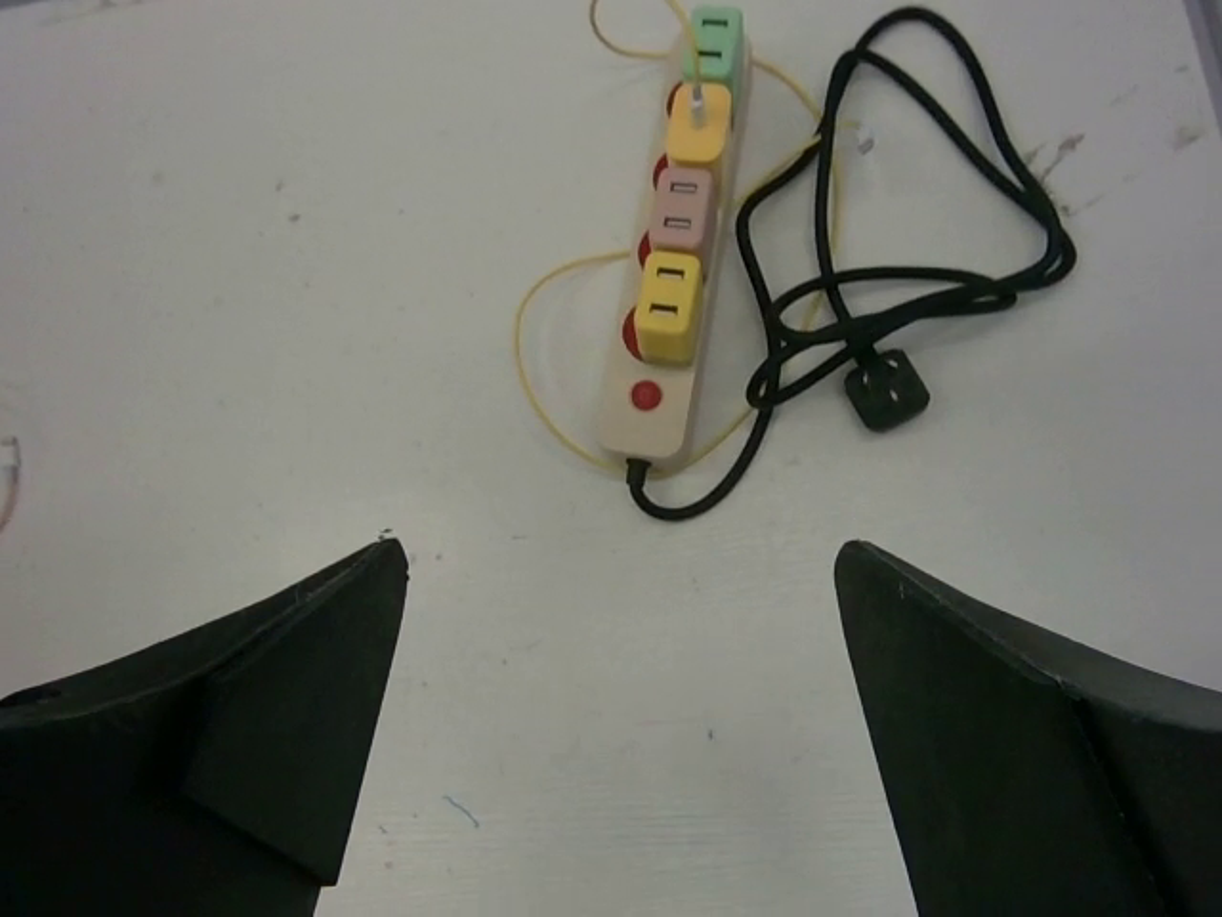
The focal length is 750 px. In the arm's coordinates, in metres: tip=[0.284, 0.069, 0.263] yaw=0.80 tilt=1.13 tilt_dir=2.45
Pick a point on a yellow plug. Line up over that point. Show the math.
Yellow plug: pixel (673, 285)
Where the gripper would land: (704, 623)
Offset right in the picture ≈ -0.005 m
Offset up in the picture ≈ 0.146 m
Picture right, in the arm's axes = (cos(yaw), sin(yaw)) = (cos(0.80), sin(0.80)) = (0.697, 0.717)
Picture up, in the arm's axes = (-sin(yaw), cos(yaw)) = (-0.717, 0.697)
Move = offset right × picture right + offset up × picture up = -0.005 × (0.697, 0.717) + 0.146 × (-0.717, 0.697) = (-0.108, 0.098) m
Goal = tip + move = (0.284, 0.069) + (-0.108, 0.098) = (0.176, 0.167) m
Distance to move = √((-0.108)² + 0.098²) = 0.146 m
Lined up to begin with (within 0.02 m)? 0.146 ≥ 0.02, so no
